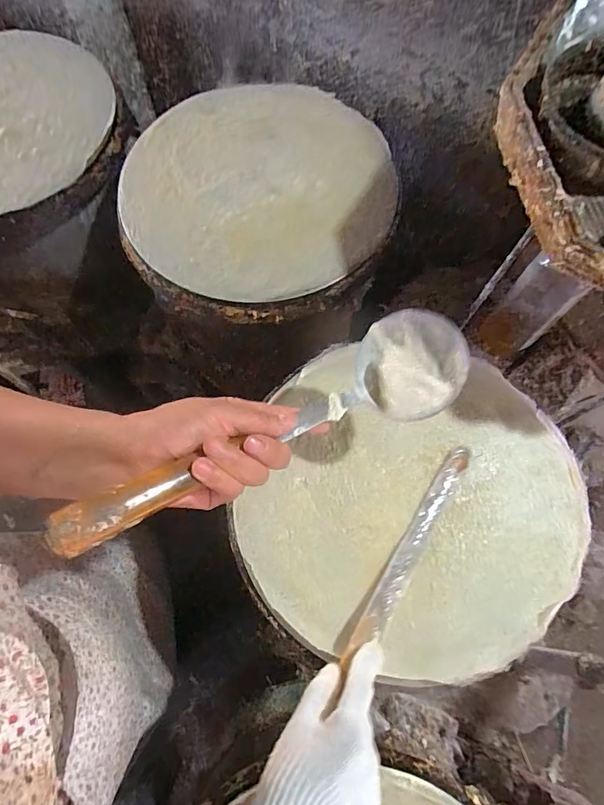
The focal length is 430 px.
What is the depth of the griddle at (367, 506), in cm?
47.9
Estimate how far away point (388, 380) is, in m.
0.295
